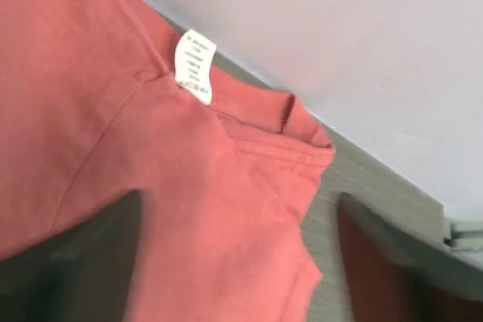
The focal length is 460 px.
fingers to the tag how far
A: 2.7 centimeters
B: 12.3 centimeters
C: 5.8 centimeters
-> B
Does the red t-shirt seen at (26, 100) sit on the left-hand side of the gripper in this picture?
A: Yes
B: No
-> A
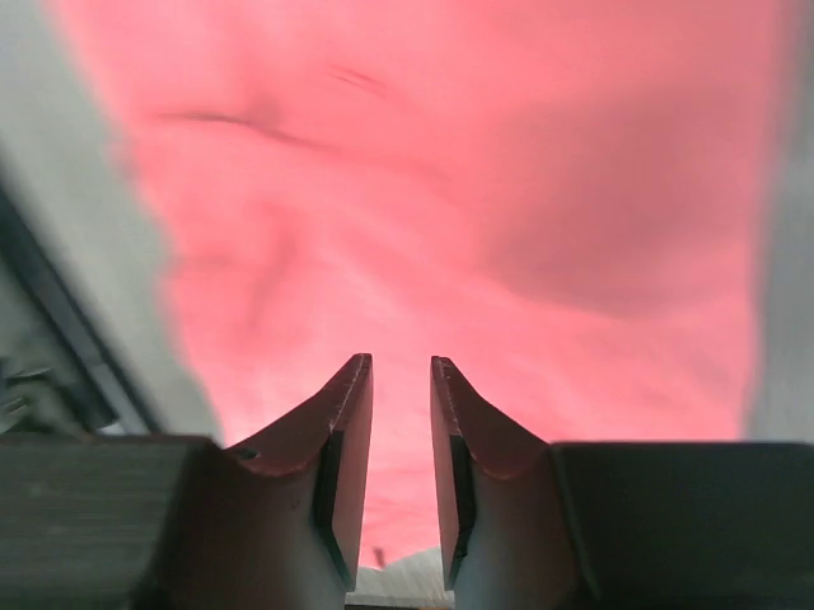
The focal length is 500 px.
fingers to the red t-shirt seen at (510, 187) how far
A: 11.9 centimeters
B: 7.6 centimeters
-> B
